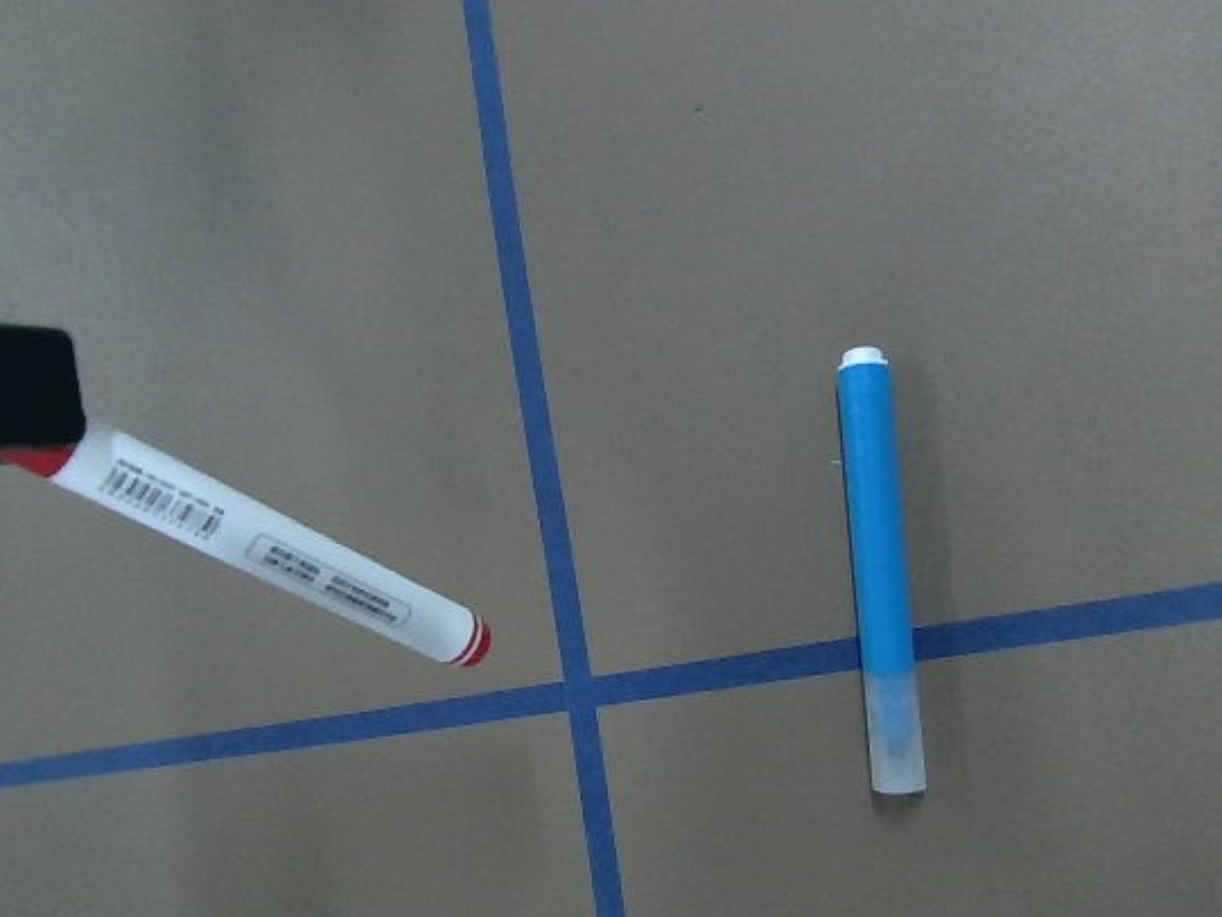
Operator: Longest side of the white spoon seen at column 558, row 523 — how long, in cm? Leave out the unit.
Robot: No white spoon in view.
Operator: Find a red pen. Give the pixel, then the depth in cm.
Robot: column 278, row 554, 23.1 centimetres
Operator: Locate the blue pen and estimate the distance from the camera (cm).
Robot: column 879, row 543, 31.0 centimetres
